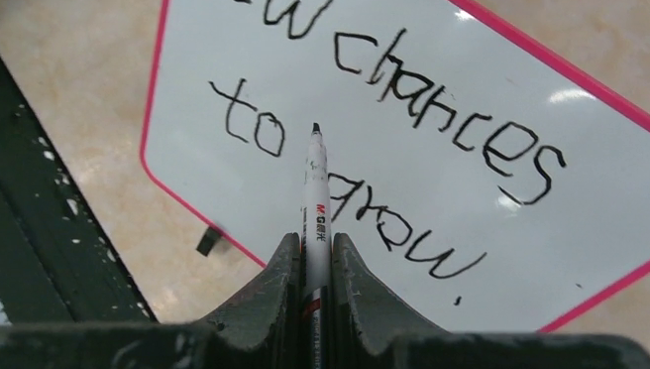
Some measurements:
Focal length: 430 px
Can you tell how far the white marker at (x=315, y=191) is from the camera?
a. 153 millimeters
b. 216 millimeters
a

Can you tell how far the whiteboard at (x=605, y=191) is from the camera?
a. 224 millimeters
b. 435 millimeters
a

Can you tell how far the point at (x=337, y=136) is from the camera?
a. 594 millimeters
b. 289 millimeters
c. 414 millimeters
b

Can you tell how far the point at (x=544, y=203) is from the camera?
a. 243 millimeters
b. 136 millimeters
a

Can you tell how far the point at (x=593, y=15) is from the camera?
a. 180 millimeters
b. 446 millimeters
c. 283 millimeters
b

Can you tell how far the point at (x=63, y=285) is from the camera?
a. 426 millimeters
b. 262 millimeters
a

